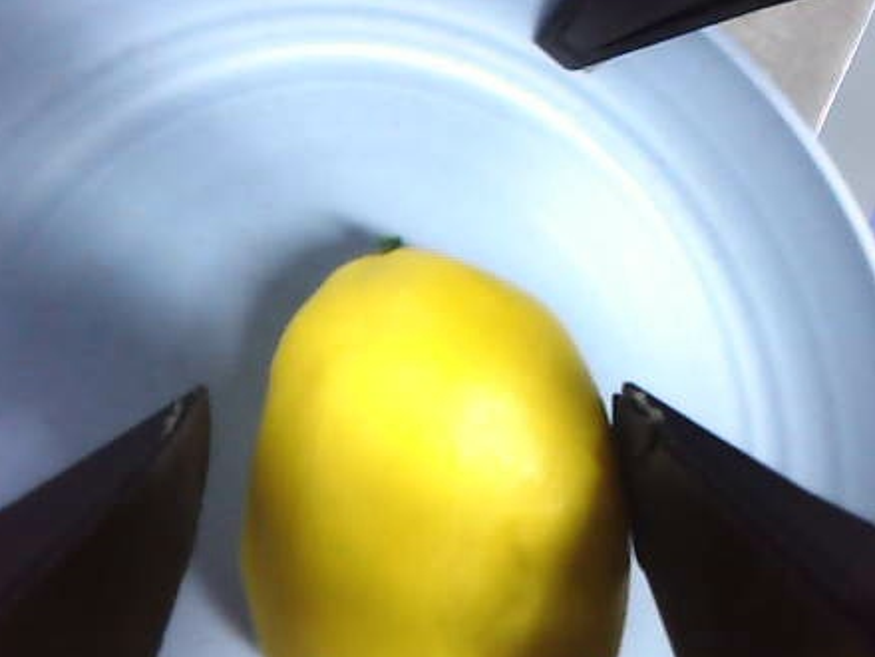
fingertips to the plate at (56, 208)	9.9 cm
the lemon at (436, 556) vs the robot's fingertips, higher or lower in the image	lower
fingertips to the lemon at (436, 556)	2.3 cm
